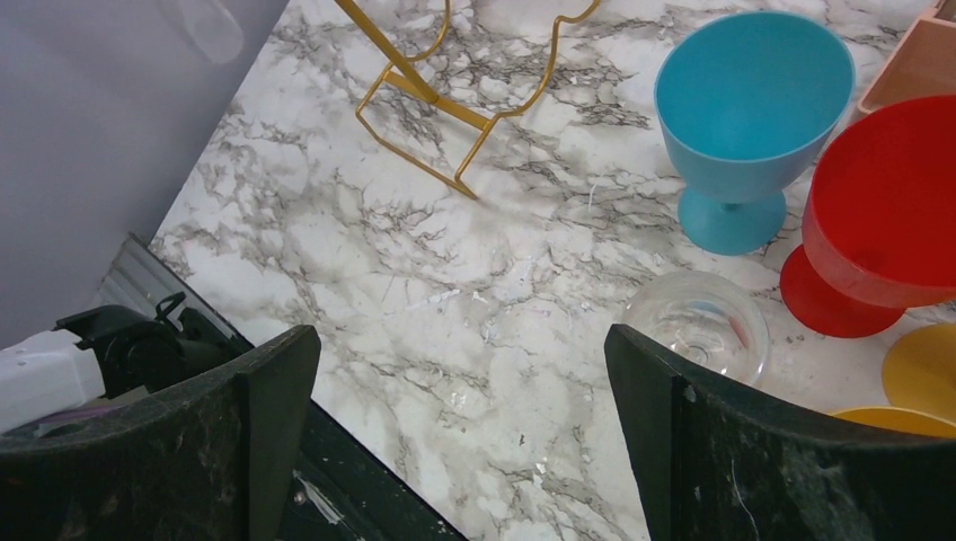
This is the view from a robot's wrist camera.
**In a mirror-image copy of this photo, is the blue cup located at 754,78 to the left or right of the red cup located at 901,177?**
Right.

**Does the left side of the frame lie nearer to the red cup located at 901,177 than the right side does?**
No.

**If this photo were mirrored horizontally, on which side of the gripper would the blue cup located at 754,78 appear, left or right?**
Left.

